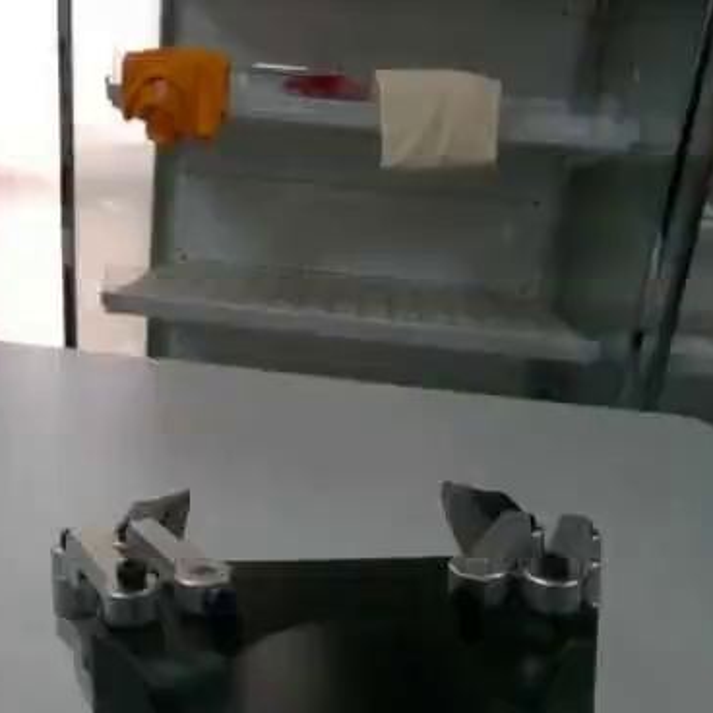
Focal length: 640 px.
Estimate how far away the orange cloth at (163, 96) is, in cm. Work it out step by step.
Real span ≈ 18.1 cm
Edge pixels: (123, 96), (227, 96)
Apparent span = 227 − 123 = 104 px
Distance = focal length × real span ÷ apparent span = 640 × 18.1 ÷ 104 = 111.4 cm
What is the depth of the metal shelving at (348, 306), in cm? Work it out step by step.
Real span ≈ 87.2 cm
Edge pixels: (124, 282), (572, 330)
Apparent span = √((572 − 124)² + (330 − 282)²) = 451 px
Distance = focal length × real span ÷ apparent span = 640 × 87.2 ÷ 451 = 123.7 cm
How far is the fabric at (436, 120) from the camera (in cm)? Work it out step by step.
Real span ≈ 19.1 cm
Edge pixels: (380, 120), (498, 120)
Apparent span = 498 − 380 = 118 px
Distance = focal length × real span ÷ apparent span = 640 × 19.1 ÷ 118 = 103.6 cm
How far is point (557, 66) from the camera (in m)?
1.356
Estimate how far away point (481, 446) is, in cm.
50.0
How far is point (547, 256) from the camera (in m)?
1.436
